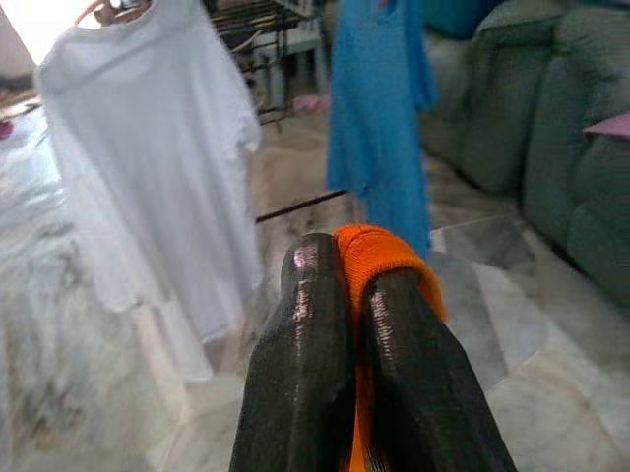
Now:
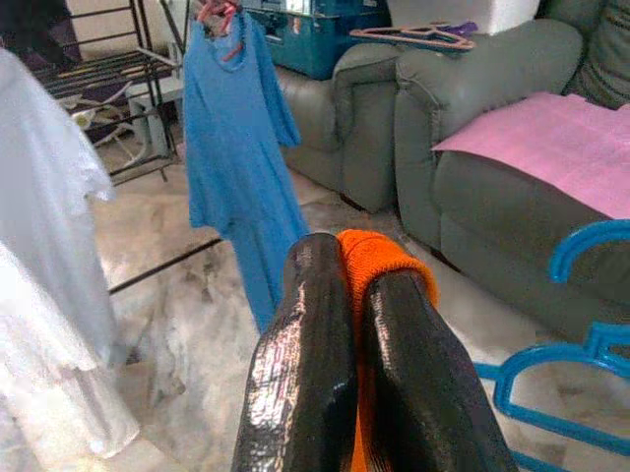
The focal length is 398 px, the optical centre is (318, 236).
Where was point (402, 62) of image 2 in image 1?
[566, 22]
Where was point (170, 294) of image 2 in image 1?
[272, 244]
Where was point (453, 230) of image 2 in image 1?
[588, 227]
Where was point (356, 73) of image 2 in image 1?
[505, 33]
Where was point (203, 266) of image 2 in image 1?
[305, 222]
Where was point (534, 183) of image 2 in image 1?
out of view
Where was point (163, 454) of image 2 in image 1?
hidden
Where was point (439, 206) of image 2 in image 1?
[577, 197]
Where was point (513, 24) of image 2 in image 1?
out of view
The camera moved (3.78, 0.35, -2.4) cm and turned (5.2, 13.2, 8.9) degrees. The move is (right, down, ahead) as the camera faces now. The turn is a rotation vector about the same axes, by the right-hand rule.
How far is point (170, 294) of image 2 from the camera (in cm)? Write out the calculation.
In image 1: (272, 244)
Lens distortion: small
Corrected for the turn = (272, 244) rotated by (-5.2, -13.2, -8.9) degrees = (179, 297)
Shift in x = 179 - 170 = 9 px, too small to triangulate
Estimated depth ≈ 113.2 cm
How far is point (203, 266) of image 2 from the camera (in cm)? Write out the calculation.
In image 1: (305, 222)
Lens distortion: small
Corrected for the turn = (305, 222) rotated by (-5.2, -13.2, -8.9) degrees = (212, 268)
Shift in x = 212 - 203 = 9 px, too small to triangulate
Estimated depth ≈ 121.4 cm
